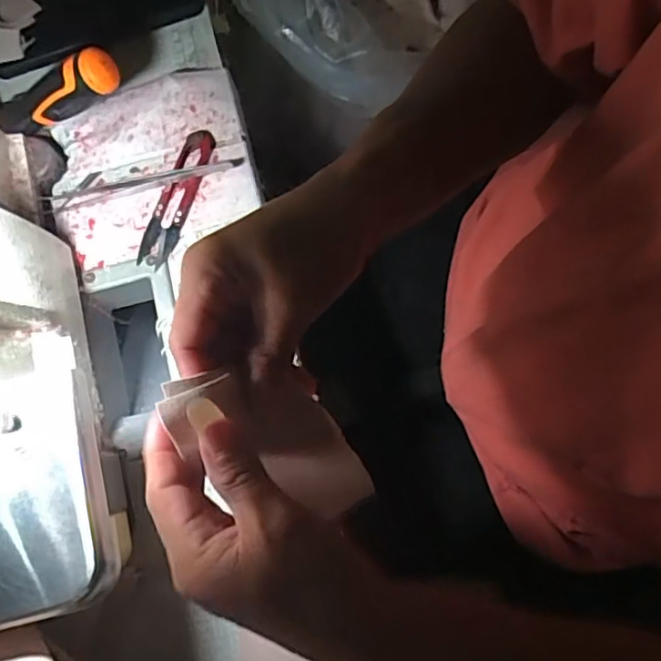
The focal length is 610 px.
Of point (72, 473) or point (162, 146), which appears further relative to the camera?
point (162, 146)

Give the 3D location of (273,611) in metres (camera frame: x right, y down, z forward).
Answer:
(-0.021, 0.104, 0.226)

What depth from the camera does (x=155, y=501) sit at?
9.53 inches

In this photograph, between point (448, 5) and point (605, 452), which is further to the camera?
point (448, 5)

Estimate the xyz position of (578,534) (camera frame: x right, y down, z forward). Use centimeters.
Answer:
(18.5, 15.3, 45.5)

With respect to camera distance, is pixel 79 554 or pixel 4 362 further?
pixel 4 362

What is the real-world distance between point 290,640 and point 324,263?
5.88 inches

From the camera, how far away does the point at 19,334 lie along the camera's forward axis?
34.9cm

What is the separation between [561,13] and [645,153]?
0.088m

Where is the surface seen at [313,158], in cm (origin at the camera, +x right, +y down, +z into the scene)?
(-1.7, -17.0, 60.1)

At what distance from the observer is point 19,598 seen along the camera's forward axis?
0.936ft

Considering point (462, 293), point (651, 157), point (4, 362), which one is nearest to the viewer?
point (651, 157)

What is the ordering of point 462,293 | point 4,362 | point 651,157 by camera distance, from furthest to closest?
point 462,293, point 4,362, point 651,157

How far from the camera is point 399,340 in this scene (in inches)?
21.50

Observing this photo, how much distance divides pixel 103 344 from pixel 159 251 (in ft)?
0.274

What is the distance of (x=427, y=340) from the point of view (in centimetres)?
54.3

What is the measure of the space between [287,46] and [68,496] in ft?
1.102

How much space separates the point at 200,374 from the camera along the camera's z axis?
0.821ft

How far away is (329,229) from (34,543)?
0.204 m

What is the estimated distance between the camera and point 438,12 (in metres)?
0.473

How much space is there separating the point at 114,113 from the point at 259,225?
0.823 ft

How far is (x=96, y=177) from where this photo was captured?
0.438 meters

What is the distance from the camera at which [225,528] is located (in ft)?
0.791
